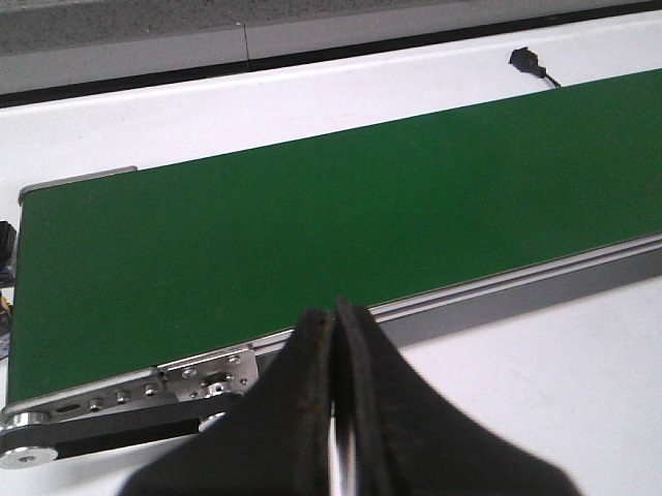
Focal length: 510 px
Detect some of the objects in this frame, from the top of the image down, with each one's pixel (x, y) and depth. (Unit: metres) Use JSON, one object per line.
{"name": "black cable connector", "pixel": [523, 59], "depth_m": 0.533}
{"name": "green rectangular board", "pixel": [117, 274], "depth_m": 0.309}
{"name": "black metal part", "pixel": [109, 431], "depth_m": 0.265}
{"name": "black metal part", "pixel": [274, 442], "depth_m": 0.063}

